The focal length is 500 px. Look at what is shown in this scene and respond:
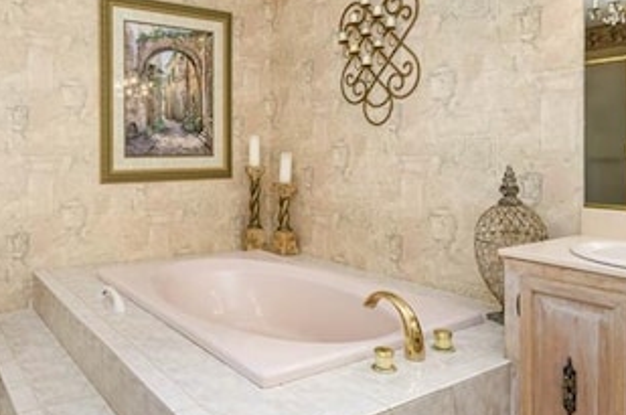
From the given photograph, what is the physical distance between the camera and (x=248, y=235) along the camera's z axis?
3458 mm

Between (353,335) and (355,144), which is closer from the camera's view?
(353,335)

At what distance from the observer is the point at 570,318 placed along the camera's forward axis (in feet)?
5.57

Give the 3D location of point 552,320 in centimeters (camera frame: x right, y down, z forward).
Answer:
(73, 34, 174)

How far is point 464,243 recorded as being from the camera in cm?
254

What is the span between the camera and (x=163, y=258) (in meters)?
3.19

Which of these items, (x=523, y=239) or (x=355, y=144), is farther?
(x=355, y=144)

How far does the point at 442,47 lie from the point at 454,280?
115cm

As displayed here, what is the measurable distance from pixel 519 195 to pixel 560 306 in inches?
28.1

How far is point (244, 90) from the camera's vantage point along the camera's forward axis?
138 inches

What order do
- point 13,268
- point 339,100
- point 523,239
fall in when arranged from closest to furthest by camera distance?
point 523,239, point 13,268, point 339,100

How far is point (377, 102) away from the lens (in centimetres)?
288

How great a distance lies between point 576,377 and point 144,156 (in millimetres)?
2465

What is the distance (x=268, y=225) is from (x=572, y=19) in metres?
2.28

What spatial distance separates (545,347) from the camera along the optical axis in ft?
5.78

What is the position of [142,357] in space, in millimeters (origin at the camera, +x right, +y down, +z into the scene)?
(-604, 513, 1734)

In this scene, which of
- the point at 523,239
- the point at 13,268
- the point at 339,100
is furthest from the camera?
the point at 339,100

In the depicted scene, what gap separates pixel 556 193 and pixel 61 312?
223 cm

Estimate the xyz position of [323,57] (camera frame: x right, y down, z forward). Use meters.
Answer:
(0.04, -0.99, 3.20)

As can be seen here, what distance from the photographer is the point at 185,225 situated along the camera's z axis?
3.30 meters

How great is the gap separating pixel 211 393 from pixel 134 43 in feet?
7.49

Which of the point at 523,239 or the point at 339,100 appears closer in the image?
the point at 523,239

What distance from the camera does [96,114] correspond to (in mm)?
2840
